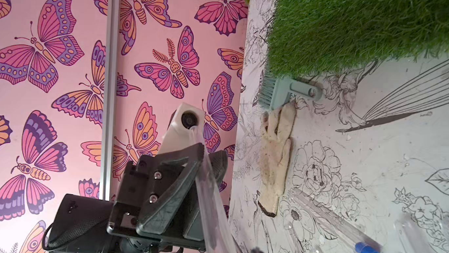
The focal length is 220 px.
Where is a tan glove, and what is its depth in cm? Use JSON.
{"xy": [276, 154], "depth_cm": 43.2}
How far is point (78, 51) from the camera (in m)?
0.65
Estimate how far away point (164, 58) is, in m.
0.70
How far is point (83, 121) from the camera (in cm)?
67.3
